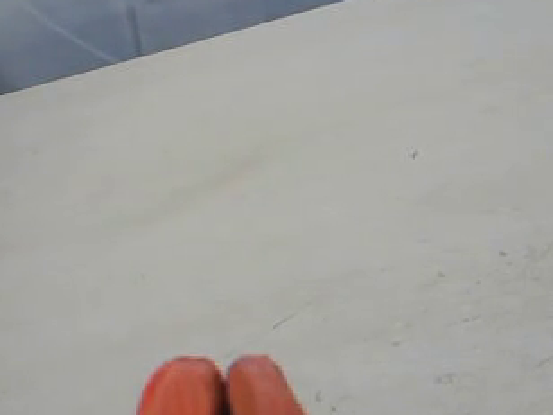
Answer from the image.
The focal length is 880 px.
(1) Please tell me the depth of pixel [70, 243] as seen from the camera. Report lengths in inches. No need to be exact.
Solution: 19 inches
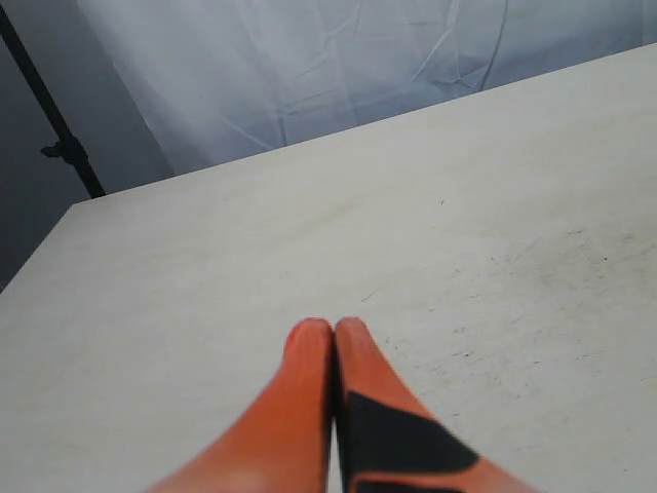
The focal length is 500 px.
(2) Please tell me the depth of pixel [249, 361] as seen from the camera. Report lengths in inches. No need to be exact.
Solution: 15 inches
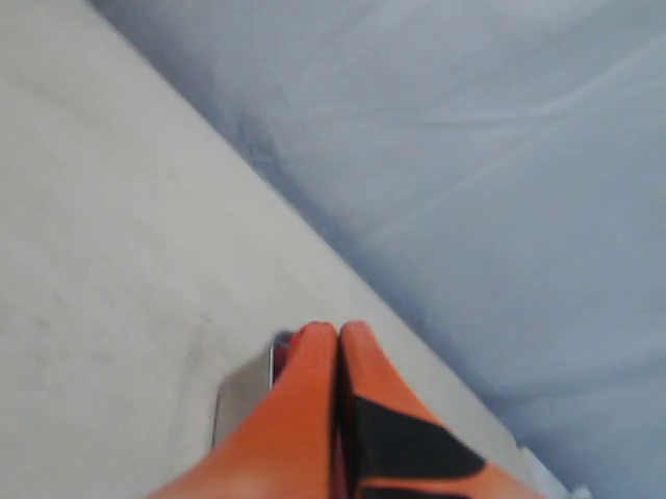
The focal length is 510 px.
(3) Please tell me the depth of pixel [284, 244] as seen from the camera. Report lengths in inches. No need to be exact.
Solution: 26 inches
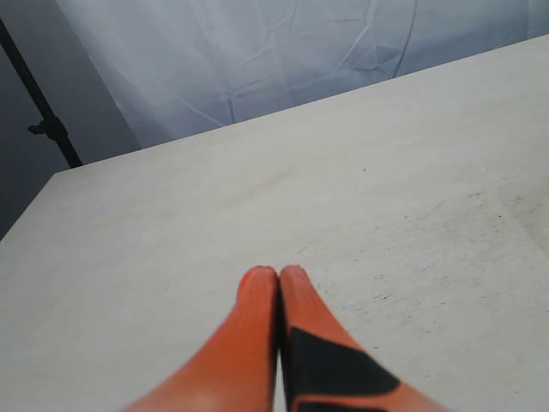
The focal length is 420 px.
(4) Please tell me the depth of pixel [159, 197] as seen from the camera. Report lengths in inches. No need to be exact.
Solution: 22 inches
